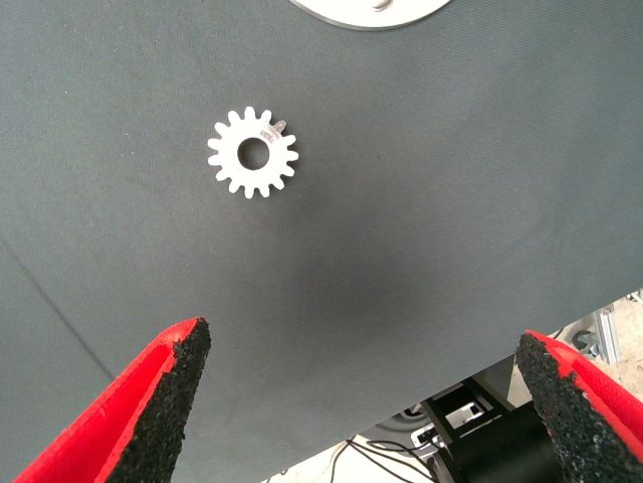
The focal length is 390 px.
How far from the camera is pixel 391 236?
0.225 metres

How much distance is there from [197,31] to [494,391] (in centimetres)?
67.9

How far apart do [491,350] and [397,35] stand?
19.8 cm

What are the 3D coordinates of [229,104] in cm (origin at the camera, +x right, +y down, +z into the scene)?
(-4.9, -7.1, 19.5)

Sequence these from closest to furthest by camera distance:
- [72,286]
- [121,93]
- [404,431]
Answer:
[121,93] → [72,286] → [404,431]

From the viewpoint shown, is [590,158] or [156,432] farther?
[590,158]

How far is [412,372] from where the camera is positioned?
0.819 feet

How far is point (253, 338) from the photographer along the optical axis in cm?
22.9

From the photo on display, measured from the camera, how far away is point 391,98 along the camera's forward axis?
0.205 m

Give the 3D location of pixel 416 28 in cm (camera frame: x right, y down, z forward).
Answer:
(4.5, -11.1, 19.8)

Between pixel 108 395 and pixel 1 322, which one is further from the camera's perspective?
pixel 1 322

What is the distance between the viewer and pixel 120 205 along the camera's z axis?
200 millimetres

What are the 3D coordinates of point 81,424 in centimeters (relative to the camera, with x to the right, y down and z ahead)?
(-4.1, 3.0, 6.4)

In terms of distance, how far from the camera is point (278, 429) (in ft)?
0.811

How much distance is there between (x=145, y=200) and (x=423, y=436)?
90.2 centimetres

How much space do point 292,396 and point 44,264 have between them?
6.19 inches

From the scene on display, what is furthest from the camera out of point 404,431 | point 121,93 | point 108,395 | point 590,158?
point 404,431

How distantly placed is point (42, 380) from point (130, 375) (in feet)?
0.645

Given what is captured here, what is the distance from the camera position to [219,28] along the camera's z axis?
0.185 m

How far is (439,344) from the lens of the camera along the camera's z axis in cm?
24.7

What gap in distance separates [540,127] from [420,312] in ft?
0.418

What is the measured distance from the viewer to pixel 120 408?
6.9 cm

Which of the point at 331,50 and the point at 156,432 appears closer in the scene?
the point at 156,432
